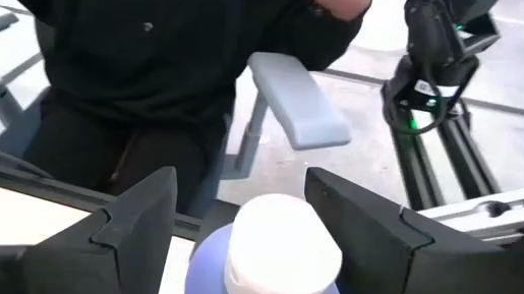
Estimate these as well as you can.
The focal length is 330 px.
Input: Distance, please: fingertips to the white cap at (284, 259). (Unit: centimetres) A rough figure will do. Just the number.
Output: 4
